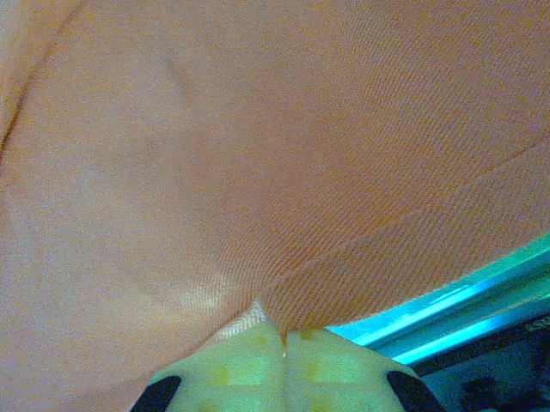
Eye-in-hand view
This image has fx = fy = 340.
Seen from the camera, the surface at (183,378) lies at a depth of six centimetres.
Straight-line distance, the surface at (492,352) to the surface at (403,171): eleven centimetres.
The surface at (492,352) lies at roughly sixteen centimetres from the camera.
